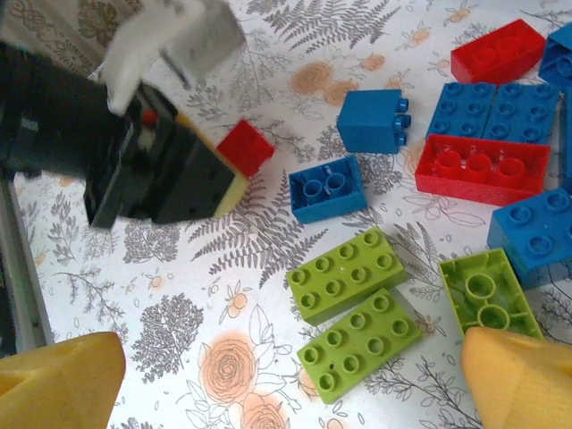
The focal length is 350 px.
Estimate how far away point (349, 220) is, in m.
0.238
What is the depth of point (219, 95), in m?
0.365
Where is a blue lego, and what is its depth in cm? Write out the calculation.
Pixel: (326, 191)
Edges: (319, 165), (332, 216)
Size in pixels = √((332 - 319)² + (216 - 165)²) = 53 px
Physical size ≈ 3.6 cm
Distance from the camera = focal length × physical size / size in pixels = 350 × 3.6 / 53 = 23.8 cm
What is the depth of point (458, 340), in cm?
18.0
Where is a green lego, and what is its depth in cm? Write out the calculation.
Pixel: (334, 281)
Edges: (296, 301), (393, 252)
Size in pixels = √((393 - 296)² + (301 - 252)²) = 109 px
Physical size ≈ 6.1 cm
Distance from the camera = focal length × physical size / size in pixels = 350 × 6.1 / 109 = 19.6 cm
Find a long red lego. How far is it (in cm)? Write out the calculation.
Pixel: (489, 172)
Edges: (479, 201), (485, 139)
Size in pixels = √((485 - 479)² + (201 - 139)²) = 62 px
Physical size ≈ 3.6 cm
Distance from the camera = focal length × physical size / size in pixels = 350 × 3.6 / 62 = 20.3 cm
